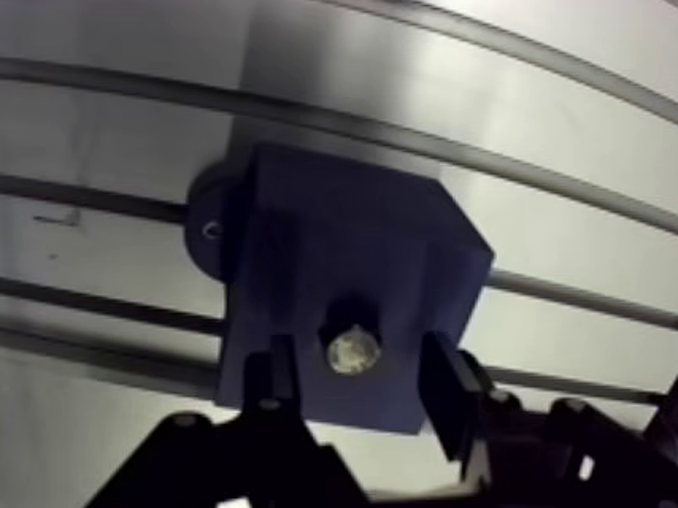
camera to the blue block at (353,246) distance pls
[cm] No need to be exact.
17 cm
Give the depth of the bolt at (348,348) relative to the camera. [cm] No need to be exact.
18 cm
Does the bolt at (348,348) measure less than 3 cm from side to side? Yes or no?
yes
